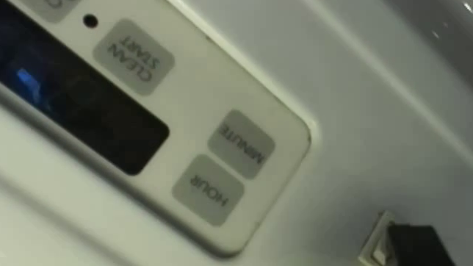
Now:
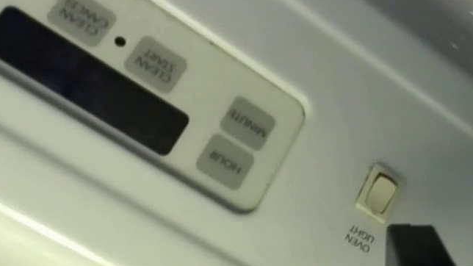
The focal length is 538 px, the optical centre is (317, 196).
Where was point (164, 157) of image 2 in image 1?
[132, 178]
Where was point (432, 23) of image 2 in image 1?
[445, 39]
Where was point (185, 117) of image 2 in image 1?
[165, 129]
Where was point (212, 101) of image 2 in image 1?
[201, 111]
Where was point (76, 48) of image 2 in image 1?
[30, 22]
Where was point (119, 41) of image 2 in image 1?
[89, 20]
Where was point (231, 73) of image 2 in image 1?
[228, 79]
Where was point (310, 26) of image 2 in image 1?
[329, 33]
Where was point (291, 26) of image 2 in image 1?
[306, 29]
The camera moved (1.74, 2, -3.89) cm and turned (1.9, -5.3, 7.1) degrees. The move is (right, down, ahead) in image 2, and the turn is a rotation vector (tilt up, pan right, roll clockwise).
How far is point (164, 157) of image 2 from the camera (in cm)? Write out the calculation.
Same point in image 1: (132, 178)
Lens distortion: small
With the camera's turn undone = (132, 178) rotated by (-1.9, 5.3, -7.1) degrees = (186, 215)
Parallax in y = 215 − 157 = 58 px
Pixels from centre = 215 − 196 = 19 px
Depth = (focal length × move down − pixels from centre × move ahead) ÷ parallax = (538 × 2 − 19 × (-3.89)) ÷ 58 = (1076 − (-73.91)) ÷ 58 = 1149.91 ÷ 58 = 19.8 cm
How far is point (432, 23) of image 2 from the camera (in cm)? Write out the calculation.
Same point in image 1: (445, 39)
Lens distortion: small
With the camera's turn undone = (445, 39) rotated by (-1.9, 5.3, -7.1) degrees = (477, 37)
Parallax in x = 477 − 432 = 45 px
Pixels from centre = 477 − 317 = 160 px
Depth = (focal length × move right − pixels from centre × move ahead) ÷ parallax = (538 × 1.74 − 160 × (-3.89)) ÷ 45 = (936.12 − (-622.4)) ÷ 45 = 1558.52 ÷ 45 = 34.6 cm
